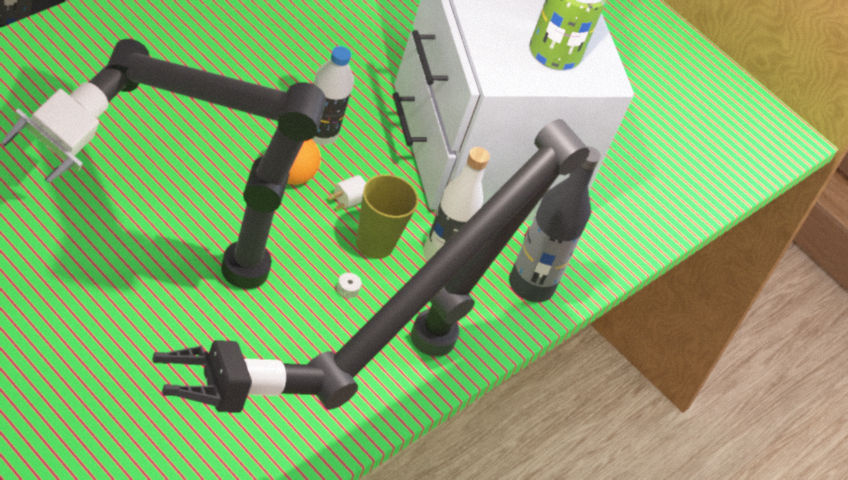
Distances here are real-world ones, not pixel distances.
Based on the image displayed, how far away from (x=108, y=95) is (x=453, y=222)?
543 mm

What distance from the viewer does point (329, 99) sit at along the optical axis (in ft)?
8.86

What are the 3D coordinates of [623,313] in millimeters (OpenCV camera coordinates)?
(425, 156, 3676)

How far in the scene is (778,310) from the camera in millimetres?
3933

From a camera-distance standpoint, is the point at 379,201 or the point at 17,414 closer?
the point at 17,414

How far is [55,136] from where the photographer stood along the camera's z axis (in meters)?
2.48

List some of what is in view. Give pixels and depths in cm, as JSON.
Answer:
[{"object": "gear", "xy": [349, 285], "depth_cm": 257.9}, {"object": "charger", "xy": [348, 192], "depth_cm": 267.8}]

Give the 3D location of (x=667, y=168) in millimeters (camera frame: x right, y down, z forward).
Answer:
(413, -121, 2931)

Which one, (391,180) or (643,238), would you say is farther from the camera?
(643,238)

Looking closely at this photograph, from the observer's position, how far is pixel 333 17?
2.98 meters

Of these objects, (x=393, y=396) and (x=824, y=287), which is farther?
(x=824, y=287)

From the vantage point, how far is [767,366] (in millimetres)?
3815

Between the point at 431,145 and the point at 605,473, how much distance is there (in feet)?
3.57

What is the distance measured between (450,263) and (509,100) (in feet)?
1.17

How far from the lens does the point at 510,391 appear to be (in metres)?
3.60

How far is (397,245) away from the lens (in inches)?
105.39

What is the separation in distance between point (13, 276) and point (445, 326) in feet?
2.05

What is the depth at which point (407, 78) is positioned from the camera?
281.8 centimetres
